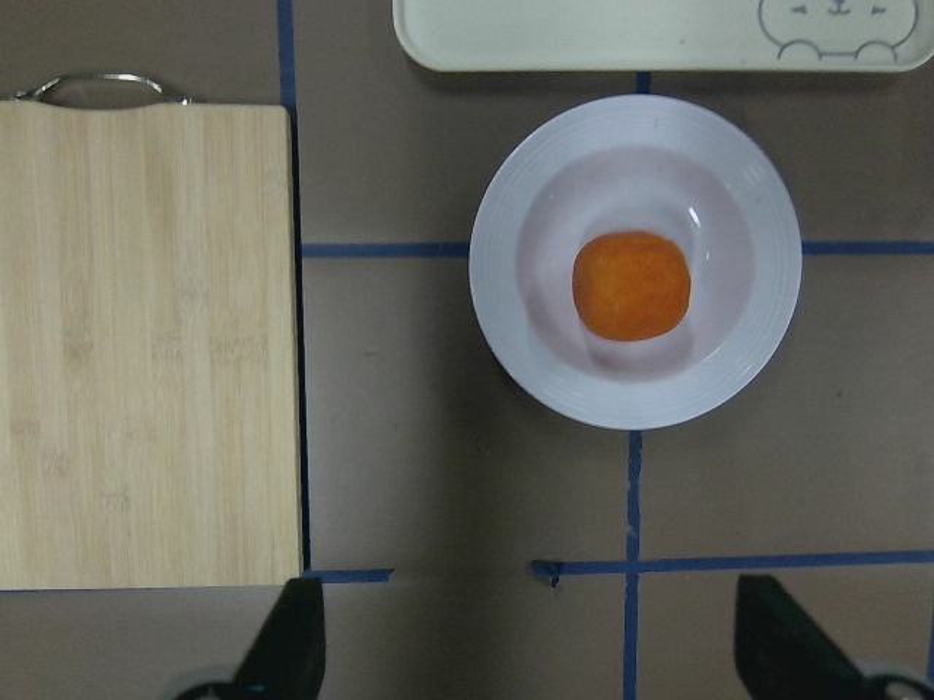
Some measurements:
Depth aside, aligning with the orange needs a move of 8.4 centimetres to the right and 7.9 centimetres up.
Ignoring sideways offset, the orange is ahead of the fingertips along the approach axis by 25.7 centimetres.
